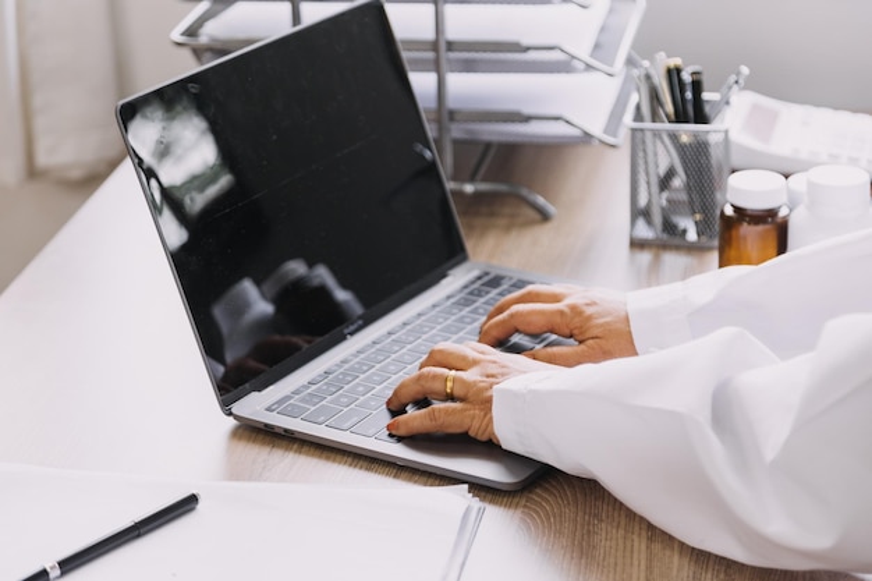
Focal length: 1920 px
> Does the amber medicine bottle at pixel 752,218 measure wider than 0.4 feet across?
no
